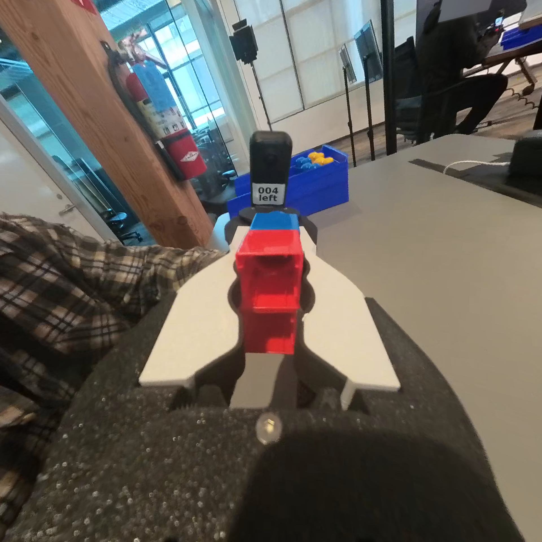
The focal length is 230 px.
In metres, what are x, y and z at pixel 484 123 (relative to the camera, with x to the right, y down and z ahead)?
(2.576, -1.785, 2.747)

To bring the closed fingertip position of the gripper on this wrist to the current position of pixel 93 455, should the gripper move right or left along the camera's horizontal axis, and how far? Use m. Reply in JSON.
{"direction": "left", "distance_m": 0.037}

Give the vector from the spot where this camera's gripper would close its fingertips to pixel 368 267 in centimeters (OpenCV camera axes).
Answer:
(14.6, 0.4, 19.8)

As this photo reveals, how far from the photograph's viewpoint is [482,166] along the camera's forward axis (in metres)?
0.460

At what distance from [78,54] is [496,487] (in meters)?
0.943

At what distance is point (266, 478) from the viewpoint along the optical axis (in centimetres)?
4.2

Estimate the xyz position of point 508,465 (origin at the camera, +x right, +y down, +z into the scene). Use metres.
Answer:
(0.156, 0.128, 0.149)

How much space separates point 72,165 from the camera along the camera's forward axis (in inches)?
144.74

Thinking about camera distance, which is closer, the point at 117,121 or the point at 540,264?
the point at 540,264

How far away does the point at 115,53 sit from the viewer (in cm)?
59.5

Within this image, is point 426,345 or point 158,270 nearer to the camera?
point 426,345

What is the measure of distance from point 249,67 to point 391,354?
525.6 cm

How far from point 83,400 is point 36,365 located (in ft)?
1.111

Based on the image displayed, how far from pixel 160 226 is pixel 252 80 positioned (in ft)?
14.860

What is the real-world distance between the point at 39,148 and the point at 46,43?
1.740m

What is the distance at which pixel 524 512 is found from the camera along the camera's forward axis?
133mm

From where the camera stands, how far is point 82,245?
0.390m

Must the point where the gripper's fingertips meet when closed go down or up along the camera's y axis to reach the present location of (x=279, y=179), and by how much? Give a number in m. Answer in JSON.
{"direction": "up", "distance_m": 0.096}

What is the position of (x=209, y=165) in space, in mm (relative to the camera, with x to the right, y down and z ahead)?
(-774, -1338, 2878)

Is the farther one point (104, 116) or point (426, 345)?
point (104, 116)

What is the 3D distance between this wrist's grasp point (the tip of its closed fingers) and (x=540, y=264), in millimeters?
318

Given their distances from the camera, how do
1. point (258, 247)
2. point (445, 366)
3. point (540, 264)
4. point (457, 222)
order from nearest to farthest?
point (258, 247) → point (445, 366) → point (540, 264) → point (457, 222)

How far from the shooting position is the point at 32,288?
0.303 m

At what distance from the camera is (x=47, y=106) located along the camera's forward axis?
10.991 feet

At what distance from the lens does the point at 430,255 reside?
0.318 meters

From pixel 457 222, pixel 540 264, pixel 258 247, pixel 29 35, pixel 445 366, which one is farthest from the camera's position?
pixel 29 35

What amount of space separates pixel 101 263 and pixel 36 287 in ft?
0.316
